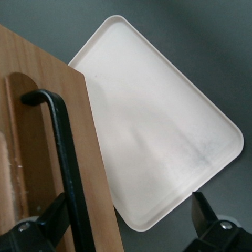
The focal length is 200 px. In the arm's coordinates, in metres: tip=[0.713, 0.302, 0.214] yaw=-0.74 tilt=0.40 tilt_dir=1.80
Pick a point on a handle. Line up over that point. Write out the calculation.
Handle: pixel (65, 152)
Spot straight below the gripper: (180, 165)
Gap right in the picture: about -0.032 m
Gap up in the picture: about 0.035 m
Picture right, in the arm's axes = (cos(yaw), sin(yaw)) = (cos(-0.74), sin(-0.74)) = (0.738, -0.674)
Picture up, in the arm's axes = (-sin(yaw), cos(yaw)) = (0.674, 0.738)
Move = gap right * picture right + gap up * picture up = -0.032 * (0.738, -0.674) + 0.035 * (0.674, 0.738) = (0.000, 0.047) m
Goal = tip + move = (0.713, 0.302) + (0.000, 0.047) = (0.713, 0.349) m
Length of the move = sqrt(0.000^2 + 0.047^2) = 0.047 m
Already lined up (within 0.02 m)? 0.047 >= 0.02, so no
